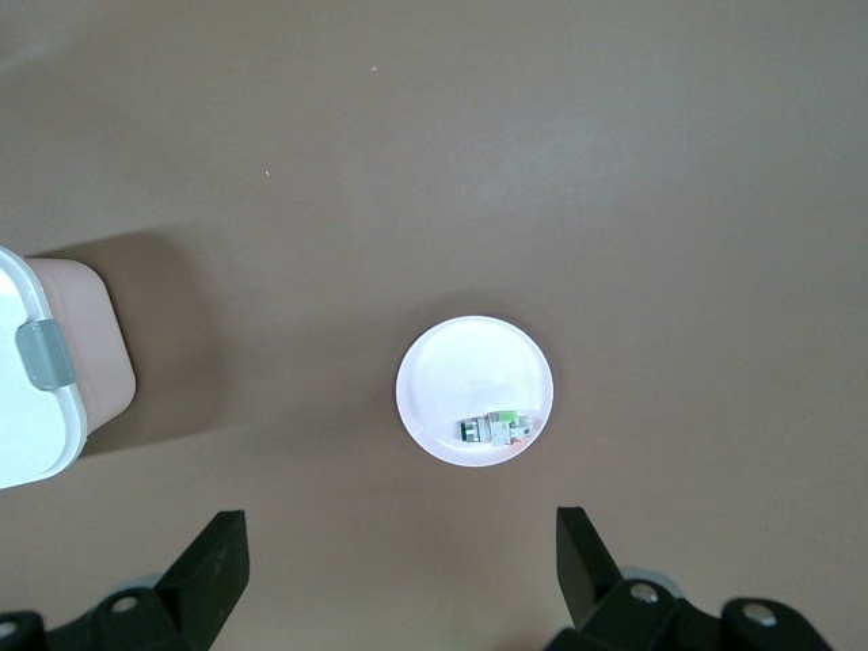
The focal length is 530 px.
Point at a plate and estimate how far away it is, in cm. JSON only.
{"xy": [471, 366], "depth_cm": 62.5}
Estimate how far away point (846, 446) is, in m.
0.628
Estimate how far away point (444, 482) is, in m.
0.658
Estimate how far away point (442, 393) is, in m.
0.632
